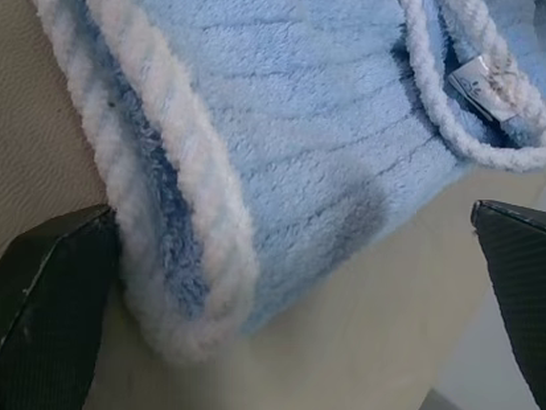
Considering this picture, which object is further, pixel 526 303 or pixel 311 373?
pixel 311 373

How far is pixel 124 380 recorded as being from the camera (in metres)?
0.097

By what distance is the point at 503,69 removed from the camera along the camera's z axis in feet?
0.491

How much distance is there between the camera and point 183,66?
0.082 m

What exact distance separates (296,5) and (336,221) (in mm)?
51

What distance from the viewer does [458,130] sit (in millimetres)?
146

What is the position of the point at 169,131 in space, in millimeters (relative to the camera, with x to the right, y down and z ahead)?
(-16, -11, 78)

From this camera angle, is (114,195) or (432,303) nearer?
(114,195)

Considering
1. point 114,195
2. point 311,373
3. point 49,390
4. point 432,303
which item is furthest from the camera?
point 432,303

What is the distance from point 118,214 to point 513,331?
0.071m

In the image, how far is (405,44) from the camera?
149mm

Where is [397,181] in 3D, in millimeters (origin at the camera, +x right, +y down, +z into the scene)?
(30, -6, 130)

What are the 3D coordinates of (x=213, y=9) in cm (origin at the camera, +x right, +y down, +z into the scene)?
(-1.1, -3.8, 9.8)

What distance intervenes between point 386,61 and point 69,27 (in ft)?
0.288

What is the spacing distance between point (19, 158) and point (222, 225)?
0.040 m

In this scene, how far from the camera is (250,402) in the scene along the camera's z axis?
12.4cm

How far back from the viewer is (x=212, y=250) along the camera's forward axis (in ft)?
0.256

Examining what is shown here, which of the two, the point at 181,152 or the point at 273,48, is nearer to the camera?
the point at 181,152

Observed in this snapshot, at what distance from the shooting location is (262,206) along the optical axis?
9.1 centimetres

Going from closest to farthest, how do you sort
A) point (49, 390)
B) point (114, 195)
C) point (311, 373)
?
point (49, 390)
point (114, 195)
point (311, 373)

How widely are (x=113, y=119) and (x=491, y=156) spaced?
108mm

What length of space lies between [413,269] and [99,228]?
0.421 ft

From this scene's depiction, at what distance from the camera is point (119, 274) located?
94 mm
